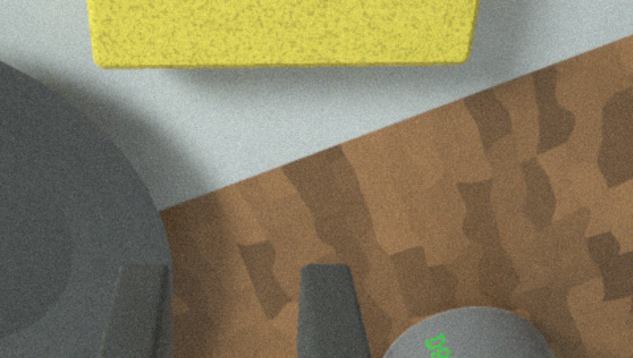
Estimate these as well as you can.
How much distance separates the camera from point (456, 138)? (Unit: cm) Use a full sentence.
Point (456, 138) lies at roughly 25.0 cm from the camera.

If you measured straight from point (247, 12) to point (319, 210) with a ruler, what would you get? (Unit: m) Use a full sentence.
The actual distance between point (247, 12) and point (319, 210) is close to 0.095 m.

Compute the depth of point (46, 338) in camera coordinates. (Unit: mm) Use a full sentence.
From the viewpoint of this photo, point (46, 338) is 265 mm away.

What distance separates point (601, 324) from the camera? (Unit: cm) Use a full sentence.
Seen from the camera, point (601, 324) lies at a depth of 30.7 cm.

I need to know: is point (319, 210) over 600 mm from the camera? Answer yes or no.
no

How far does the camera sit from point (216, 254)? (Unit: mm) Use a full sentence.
The range from the camera to point (216, 254) is 263 mm.

